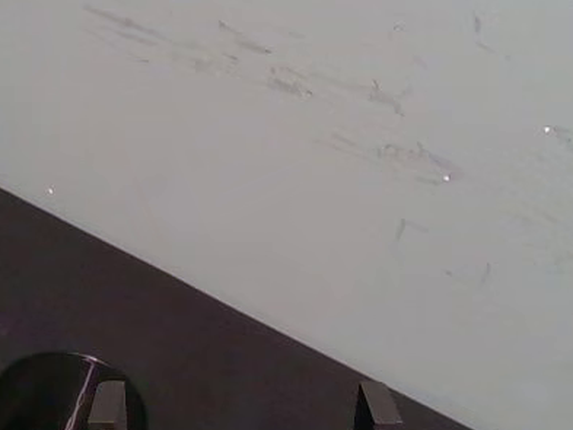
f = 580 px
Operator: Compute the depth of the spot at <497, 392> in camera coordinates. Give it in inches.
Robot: 16.9 inches
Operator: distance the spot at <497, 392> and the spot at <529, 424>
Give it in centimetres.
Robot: 3.4 centimetres
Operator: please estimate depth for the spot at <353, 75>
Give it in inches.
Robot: 14.8 inches
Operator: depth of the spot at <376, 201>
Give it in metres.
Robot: 0.400 metres
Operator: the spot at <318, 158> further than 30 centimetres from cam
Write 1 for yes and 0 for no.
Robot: 1
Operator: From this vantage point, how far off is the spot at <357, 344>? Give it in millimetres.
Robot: 438 millimetres
